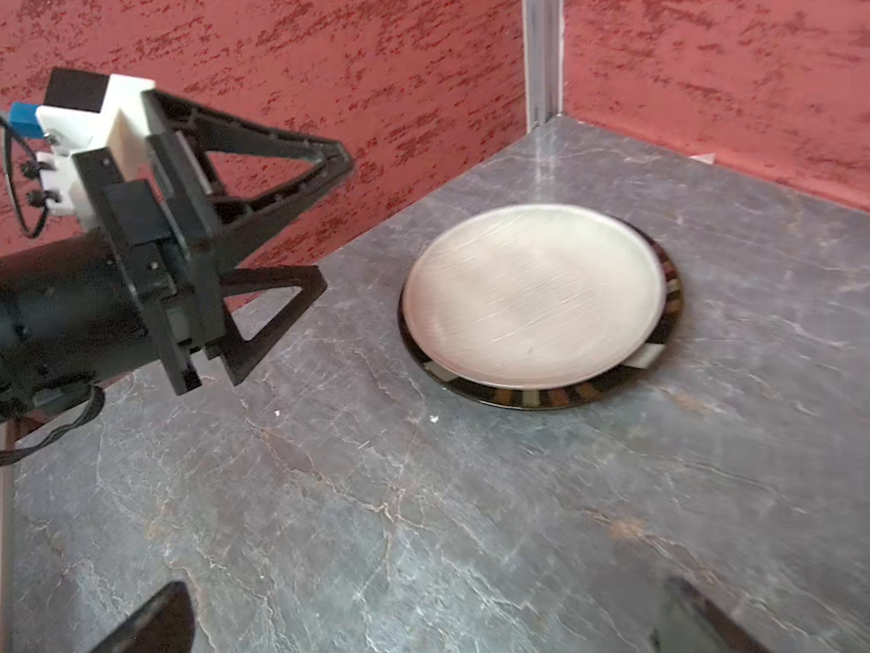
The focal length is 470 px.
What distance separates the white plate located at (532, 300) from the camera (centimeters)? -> About 39.3 centimeters.
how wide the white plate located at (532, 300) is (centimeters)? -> About 20.1 centimeters.
